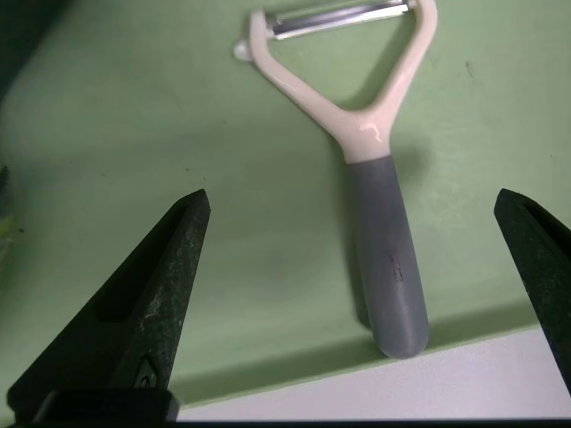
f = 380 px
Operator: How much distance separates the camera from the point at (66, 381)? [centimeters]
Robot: 6.7 cm
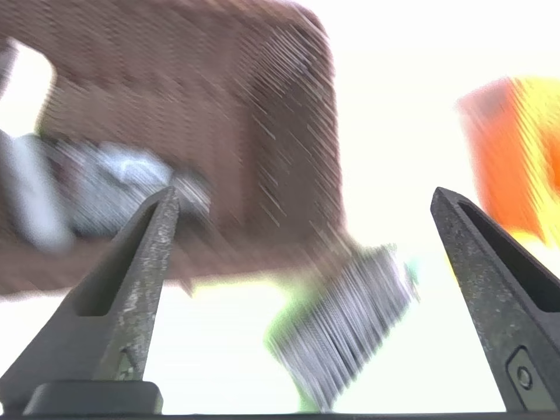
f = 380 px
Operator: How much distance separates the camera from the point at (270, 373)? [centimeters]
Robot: 31.8 cm
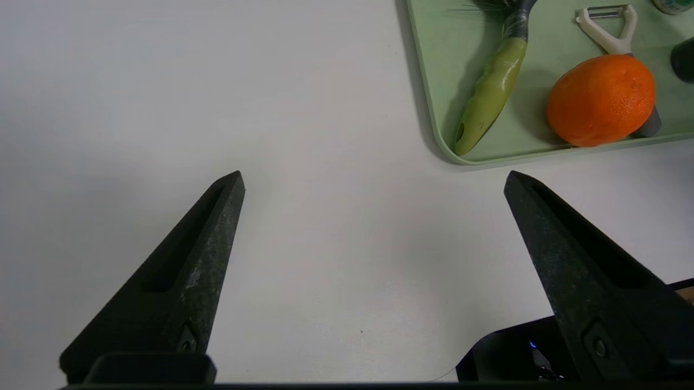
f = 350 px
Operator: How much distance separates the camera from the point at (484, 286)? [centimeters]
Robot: 30.0 cm
